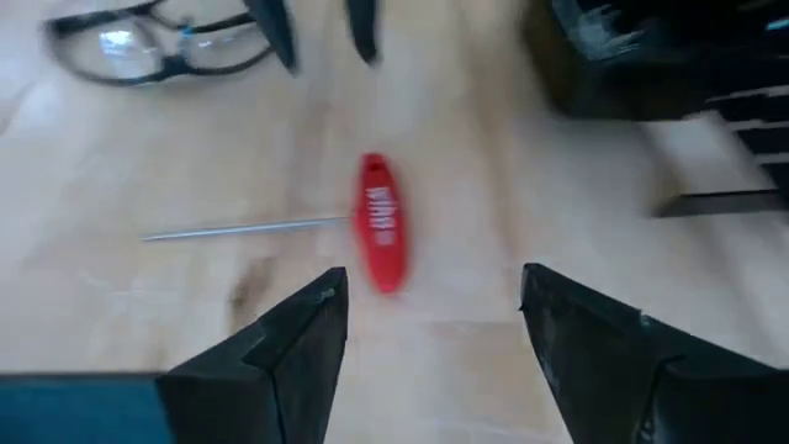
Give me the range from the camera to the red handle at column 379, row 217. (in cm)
19.4 cm

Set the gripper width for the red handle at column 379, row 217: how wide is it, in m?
0.025 m

